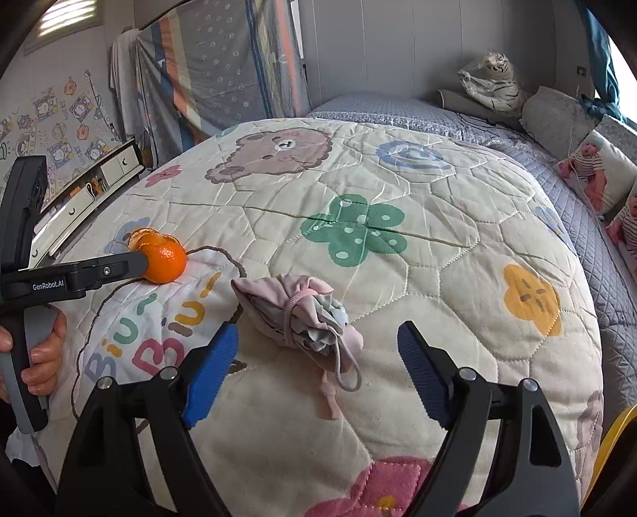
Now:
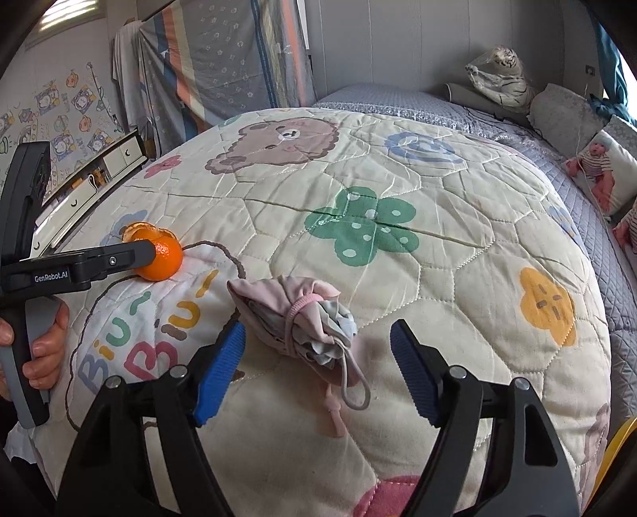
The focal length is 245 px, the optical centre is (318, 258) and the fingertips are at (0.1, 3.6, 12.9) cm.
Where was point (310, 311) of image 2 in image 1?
[306, 303]
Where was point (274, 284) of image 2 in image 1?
[273, 281]
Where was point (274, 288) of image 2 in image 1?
[274, 284]
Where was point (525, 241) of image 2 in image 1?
[510, 240]
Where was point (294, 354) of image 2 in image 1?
[292, 344]
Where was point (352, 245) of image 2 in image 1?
[345, 248]
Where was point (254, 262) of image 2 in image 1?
[254, 264]
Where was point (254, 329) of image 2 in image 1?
[255, 323]
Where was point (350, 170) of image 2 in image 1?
[343, 178]
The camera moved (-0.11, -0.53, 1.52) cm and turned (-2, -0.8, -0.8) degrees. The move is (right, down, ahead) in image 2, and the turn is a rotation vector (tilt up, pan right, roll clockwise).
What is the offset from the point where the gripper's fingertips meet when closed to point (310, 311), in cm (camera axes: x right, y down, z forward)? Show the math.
In image 1: (306, 303)
Lens distortion: small
Without the rotation = (306, 303) rotated by (2, 0.8, 0.8) degrees = (309, 294)
Shift in y = 294 - 311 = -17 px
Pixels from centre = 294 - 258 = 36 px
Depth = (focal length * move down - pixels from centre * move ahead) / shift = (245 * (-0.53) - 36 * 1.52) / (-17) = (-129.85 - 54.72) / (-17) = -184.57 / (-17) = 10.9 cm
Right of the camera = (x - centre x) * depth / focal length = (310 - 318) * 10.9 / 245 = -0.4 cm
Down from the camera = (y - centre y) * depth / focal length = (311 - 258) * 10.9 / 245 = 2.4 cm
From the fingertips = (right, down, depth) - fingertips = (-0.4, 2.4, 10.9) - (0.1, 3.6, 12.9) = (-0.5, -1.2, -2.0) cm
Between the fingers? maybe
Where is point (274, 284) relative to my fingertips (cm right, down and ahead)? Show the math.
In image 1: (273, 281)
Lens distortion: small
Without the rotation = (273, 281) rotated by (2, 0.8, 0.8) degrees = (276, 272)
Shift in y = 272 - 284 = -12 px
Pixels from centre = 272 - 258 = 14 px
Depth = (focal length * move down - pixels from centre * move ahead) / shift = (245 * (-0.53) - 14 * 1.52) / (-12) = (-129.85 - 21.28) / (-12) = -151.13 / (-12) = 12.6 cm
Right of the camera = (x - centre x) * depth / focal length = (274 - 318) * 12.6 / 245 = -2.3 cm
Down from the camera = (y - centre y) * depth / focal length = (284 - 258) * 12.6 / 245 = 1.3 cm
From the fingertips = (right, down, depth) - fingertips = (-2.3, 1.3, 12.6) - (0.1, 3.6, 12.9) = (-2.4, -2.3, -0.3) cm
Between the fingers? no
